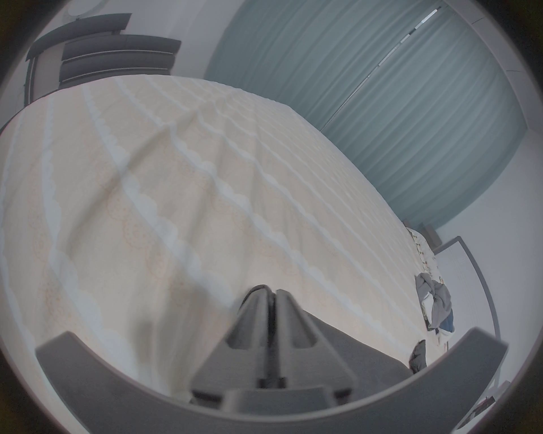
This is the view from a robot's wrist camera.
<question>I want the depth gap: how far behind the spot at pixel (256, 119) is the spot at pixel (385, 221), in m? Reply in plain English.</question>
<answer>My estimate is 0.184 meters.</answer>
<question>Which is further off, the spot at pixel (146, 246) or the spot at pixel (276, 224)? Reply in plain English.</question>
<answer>The spot at pixel (276, 224) is further.</answer>
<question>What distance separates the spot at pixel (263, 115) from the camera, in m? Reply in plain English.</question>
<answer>Approximately 0.408 meters.</answer>
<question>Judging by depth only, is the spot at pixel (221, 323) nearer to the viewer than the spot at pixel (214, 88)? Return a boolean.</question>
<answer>True</answer>
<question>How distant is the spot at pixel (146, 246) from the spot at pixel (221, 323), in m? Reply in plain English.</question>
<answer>They're about 0.074 meters apart.</answer>
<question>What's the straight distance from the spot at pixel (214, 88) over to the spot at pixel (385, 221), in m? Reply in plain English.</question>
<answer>Around 0.818 meters.</answer>
